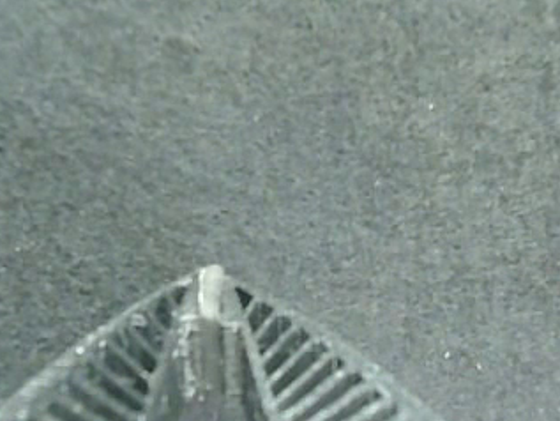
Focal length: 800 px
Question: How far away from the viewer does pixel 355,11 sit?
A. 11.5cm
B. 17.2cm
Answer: B.

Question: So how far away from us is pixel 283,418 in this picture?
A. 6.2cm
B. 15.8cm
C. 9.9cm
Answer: C.

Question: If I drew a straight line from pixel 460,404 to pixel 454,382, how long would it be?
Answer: 0.4cm

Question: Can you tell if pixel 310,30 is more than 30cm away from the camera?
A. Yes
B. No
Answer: B.

